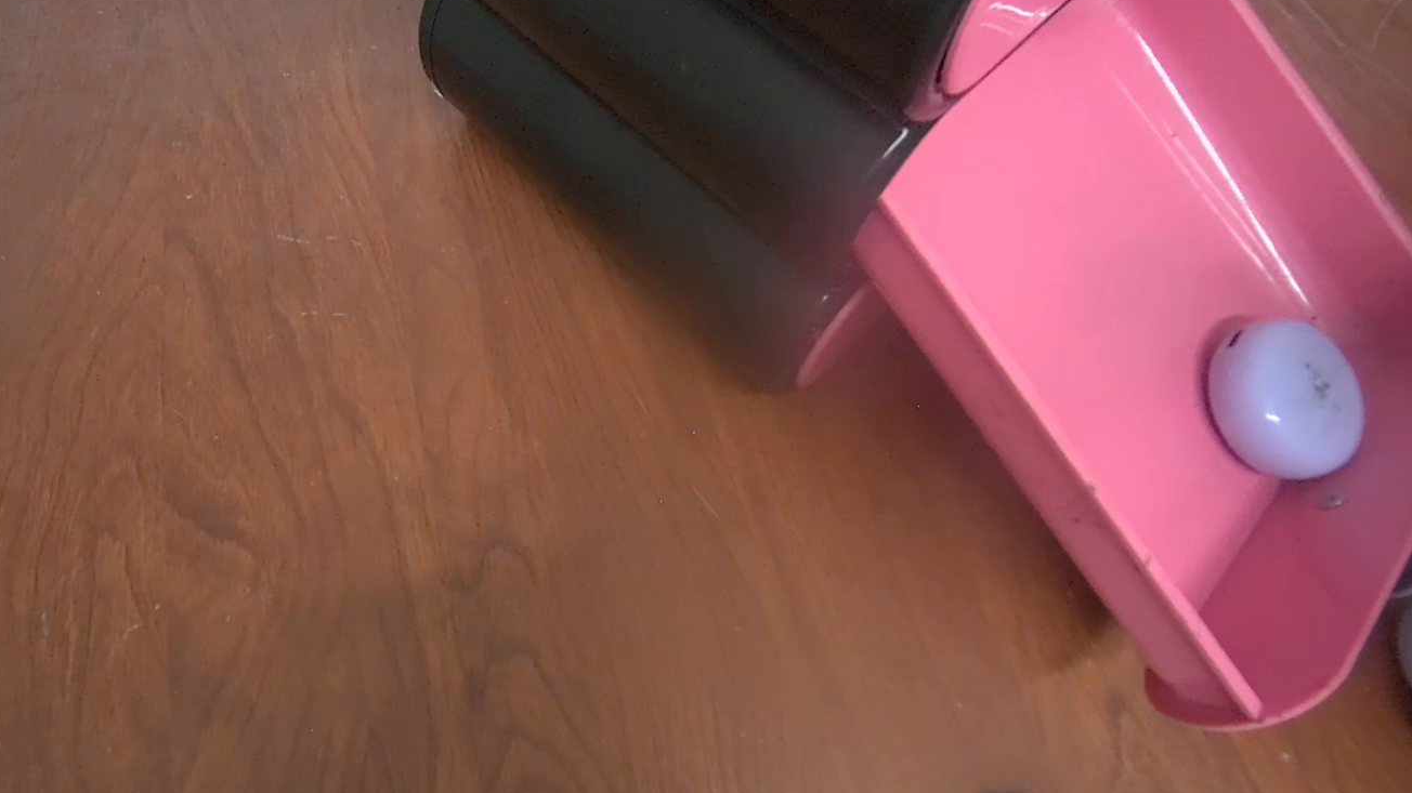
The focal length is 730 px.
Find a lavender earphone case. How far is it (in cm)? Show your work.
Pixel: (1285, 399)
Edges: (1284, 318), (1284, 480)
Span in pixels = 480 - 318 = 162 px
Real span ≈ 4.8 cm
Distance = focal length · real span / span in pixels = 730 · 4.8 / 162 = 21.6 cm
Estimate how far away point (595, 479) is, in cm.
25.7
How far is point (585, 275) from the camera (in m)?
0.294
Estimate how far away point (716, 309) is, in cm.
24.5
